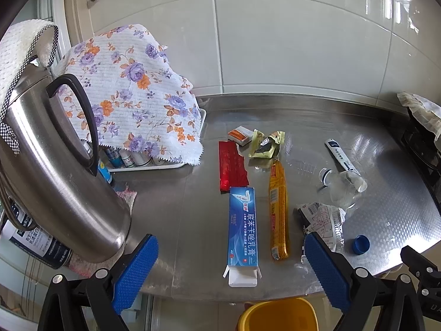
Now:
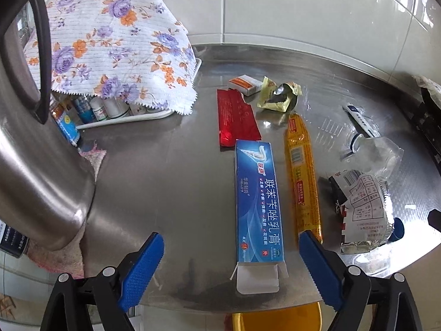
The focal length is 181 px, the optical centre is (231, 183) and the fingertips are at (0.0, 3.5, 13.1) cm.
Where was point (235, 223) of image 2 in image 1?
[227, 242]
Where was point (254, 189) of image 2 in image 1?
[240, 221]
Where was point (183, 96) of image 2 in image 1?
[192, 151]
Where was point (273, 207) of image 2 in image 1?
[252, 232]
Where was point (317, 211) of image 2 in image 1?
[283, 234]
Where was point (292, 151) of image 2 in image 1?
[271, 192]
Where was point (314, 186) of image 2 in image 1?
[283, 217]
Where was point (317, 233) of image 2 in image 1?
[282, 249]
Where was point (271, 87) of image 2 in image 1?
[259, 138]
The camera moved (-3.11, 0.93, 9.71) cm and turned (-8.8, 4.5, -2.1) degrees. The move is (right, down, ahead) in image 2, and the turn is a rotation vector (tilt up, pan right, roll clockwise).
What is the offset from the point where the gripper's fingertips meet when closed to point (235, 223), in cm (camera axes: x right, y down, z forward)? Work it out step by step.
Same point in image 1: (227, 242)
Lens distortion: small
With the camera's turn undone = (227, 242) rotated by (8.8, -4.5, 2.1) degrees = (212, 212)
Shift in x = 212 - 235 = -23 px
Pixels from centre = 212 - 231 = -19 px
Depth = (focal length × move right - pixels from centre × move ahead) / shift = (181 × (-3.11) - (-19) × 9.71) / (-23) = (-562.91 - (-184.49)) / (-23) = -378.42 / (-23) = 16.5 cm
Right of the camera ≈ 0.4 cm
Down from the camera ≈ 3.8 cm
From the fingertips = (right, down, depth) - fingertips = (0.4, 3.8, 16.5) - (0.0, 3.5, 13.1) = (0.4, 0.3, 3.4) cm
Between the fingers? no
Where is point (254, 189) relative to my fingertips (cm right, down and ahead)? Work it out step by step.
Same point in image 1: (240, 221)
Lens distortion: small
With the camera's turn undone = (240, 221) rotated by (8.8, -4.5, 2.1) degrees = (225, 193)
Shift in x = 225 - 254 = -29 px
Pixels from centre = 225 - 231 = -6 px
Depth = (focal length × move right - pixels from centre × move ahead) / shift = (181 × (-3.11) - (-6) × 9.71) / (-29) = (-562.91 - (-58.26)) / (-29) = -504.65 / (-29) = 17.4 cm
Right of the camera = (x - centre x) × depth / focal length = (254 - 231) × 17.4 / 181 = 2.2 cm
Down from the camera = (y - centre y) × depth / focal length = (189 - 183) × 17.4 / 181 = 0.6 cm
From the fingertips = (right, down, depth) - fingertips = (2.2, 0.6, 17.4) - (0.0, 3.5, 13.1) = (2.2, -2.9, 4.3) cm
Between the fingers? no
